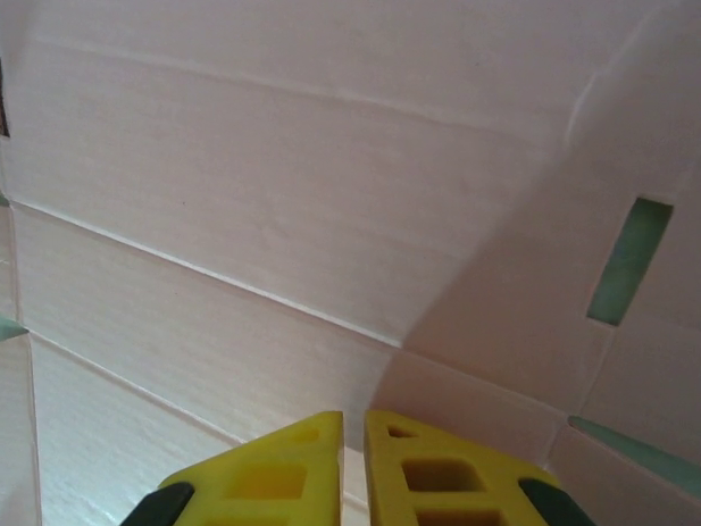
The real-world distance between the point at [393, 349] and the sheet @ [328, 198] is approximately 3.2cm.
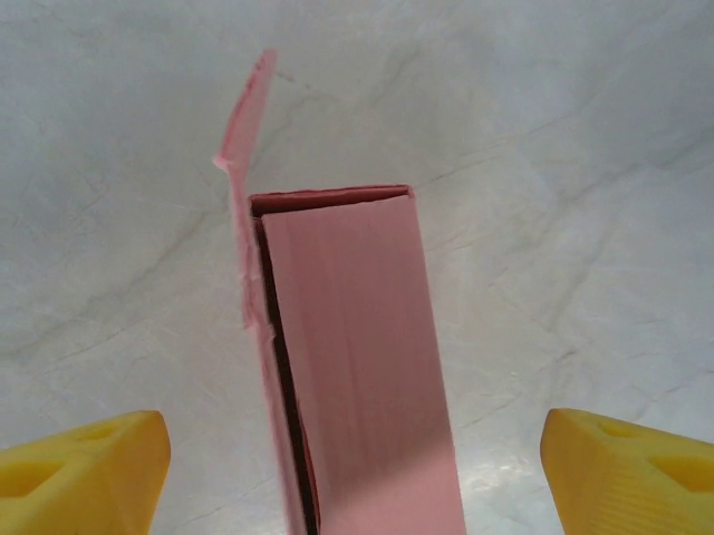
The real-world distance between the paper box @ [351, 357] and the point at [433, 488] is approximately 4.3cm.
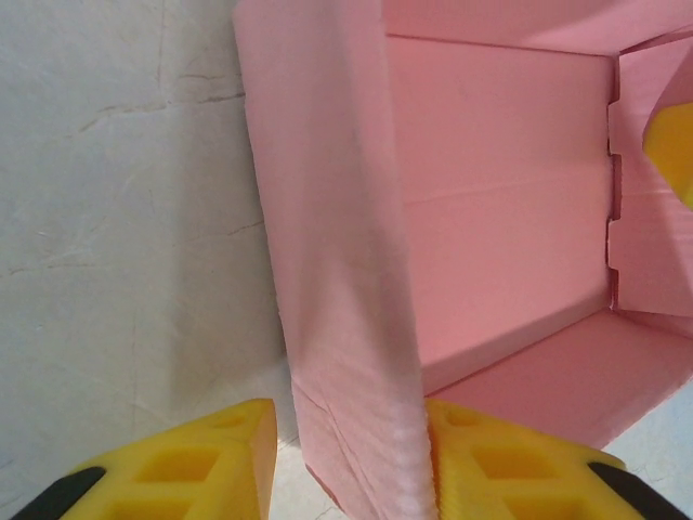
The real-world distance between the paper box @ [498, 217] and the point at [588, 237] is approximately 5.4cm.
